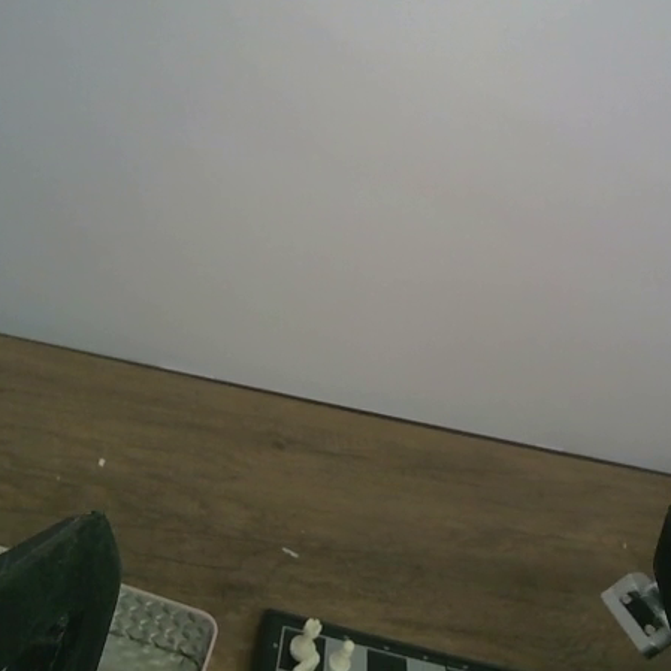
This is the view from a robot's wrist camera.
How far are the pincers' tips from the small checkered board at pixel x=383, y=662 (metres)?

0.384 m

